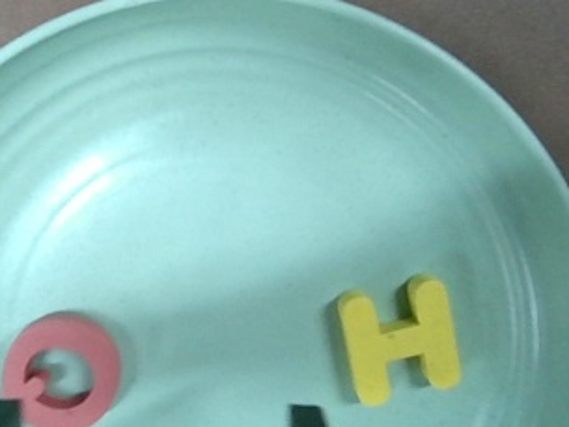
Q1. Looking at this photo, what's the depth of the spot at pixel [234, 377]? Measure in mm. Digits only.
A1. 211

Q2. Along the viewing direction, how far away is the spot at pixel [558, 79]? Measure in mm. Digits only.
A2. 212

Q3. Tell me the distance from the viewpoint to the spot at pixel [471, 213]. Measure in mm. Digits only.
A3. 205

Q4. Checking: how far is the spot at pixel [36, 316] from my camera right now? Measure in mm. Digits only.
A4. 202

